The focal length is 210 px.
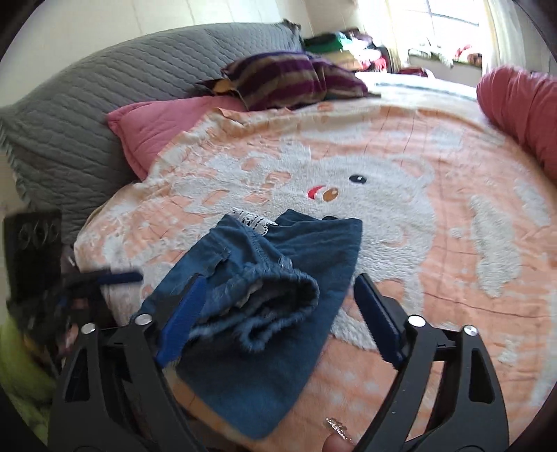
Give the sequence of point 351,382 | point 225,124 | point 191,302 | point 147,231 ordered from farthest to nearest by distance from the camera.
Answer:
point 225,124
point 147,231
point 351,382
point 191,302

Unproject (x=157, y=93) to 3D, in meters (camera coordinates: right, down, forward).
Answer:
(-0.482, -0.517, 0.645)

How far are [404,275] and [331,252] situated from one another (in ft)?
0.28

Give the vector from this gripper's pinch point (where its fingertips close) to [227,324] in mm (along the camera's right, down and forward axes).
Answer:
(-43, 46, 28)

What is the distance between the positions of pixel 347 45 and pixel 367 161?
5.757 ft

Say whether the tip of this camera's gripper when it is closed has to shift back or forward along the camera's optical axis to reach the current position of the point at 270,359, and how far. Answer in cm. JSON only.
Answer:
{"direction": "forward", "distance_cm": 2.4}

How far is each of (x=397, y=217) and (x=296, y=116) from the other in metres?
0.44

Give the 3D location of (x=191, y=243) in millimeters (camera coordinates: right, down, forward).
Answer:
(-133, 32, 309)

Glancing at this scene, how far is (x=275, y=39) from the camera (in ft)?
3.74

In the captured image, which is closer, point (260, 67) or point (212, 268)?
point (212, 268)

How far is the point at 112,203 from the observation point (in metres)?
0.49

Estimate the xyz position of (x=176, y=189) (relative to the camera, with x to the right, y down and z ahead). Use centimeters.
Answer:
(-24.3, -7.9, 47.0)

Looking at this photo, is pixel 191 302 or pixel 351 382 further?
pixel 351 382

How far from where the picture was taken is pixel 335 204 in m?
0.30

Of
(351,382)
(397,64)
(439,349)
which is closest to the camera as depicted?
(439,349)

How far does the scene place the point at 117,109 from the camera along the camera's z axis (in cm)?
52.2

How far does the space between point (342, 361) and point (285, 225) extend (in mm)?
169

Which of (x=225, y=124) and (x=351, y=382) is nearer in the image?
(x=351, y=382)

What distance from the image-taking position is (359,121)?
1.682 ft

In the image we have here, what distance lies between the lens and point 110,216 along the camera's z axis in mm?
434

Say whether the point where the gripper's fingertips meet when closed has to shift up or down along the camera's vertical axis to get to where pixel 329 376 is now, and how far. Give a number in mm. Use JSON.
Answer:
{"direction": "down", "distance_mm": 88}

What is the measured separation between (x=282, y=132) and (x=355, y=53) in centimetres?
157.3

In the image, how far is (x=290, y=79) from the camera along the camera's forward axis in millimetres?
644

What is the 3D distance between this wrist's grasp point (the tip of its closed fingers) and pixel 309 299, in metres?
0.06

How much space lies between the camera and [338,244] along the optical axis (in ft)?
0.69

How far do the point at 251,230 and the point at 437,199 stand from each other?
277mm

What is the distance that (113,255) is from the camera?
1.084 ft
